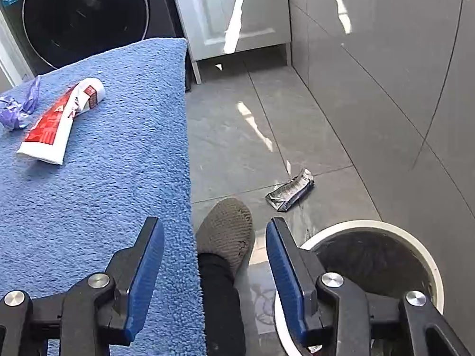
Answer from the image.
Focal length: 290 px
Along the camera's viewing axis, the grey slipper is 25 inches out.
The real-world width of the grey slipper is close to 5 inches.
